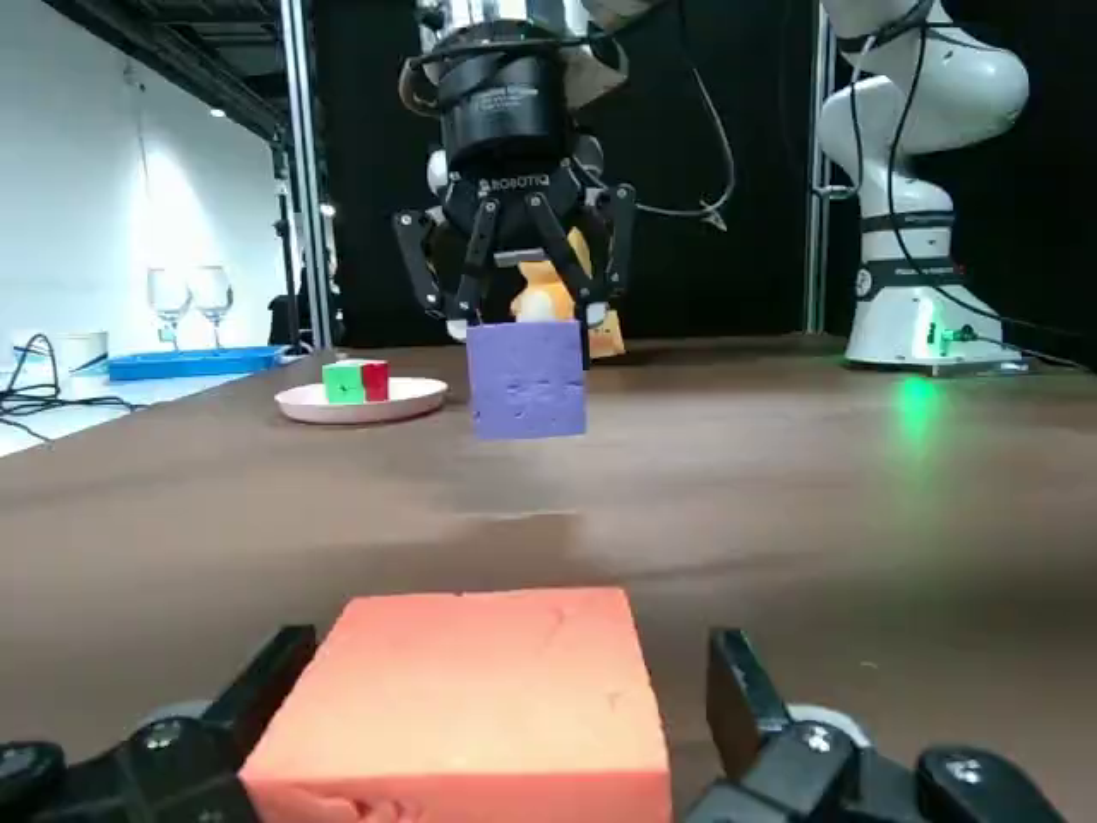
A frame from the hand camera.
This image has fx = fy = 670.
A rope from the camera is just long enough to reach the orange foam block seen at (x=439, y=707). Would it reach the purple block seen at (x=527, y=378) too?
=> No
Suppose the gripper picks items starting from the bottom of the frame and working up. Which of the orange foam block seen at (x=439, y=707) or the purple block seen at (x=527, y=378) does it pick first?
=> The orange foam block
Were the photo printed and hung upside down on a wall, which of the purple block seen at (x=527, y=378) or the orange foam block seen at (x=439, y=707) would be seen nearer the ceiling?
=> The orange foam block
